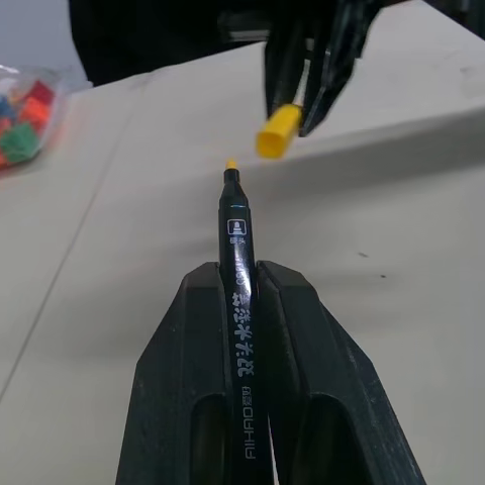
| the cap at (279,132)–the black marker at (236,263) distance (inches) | 2.5 |
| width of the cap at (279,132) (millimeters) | 11 |
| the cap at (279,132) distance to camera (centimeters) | 13.7 |
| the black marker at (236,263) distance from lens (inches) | 3.7 |
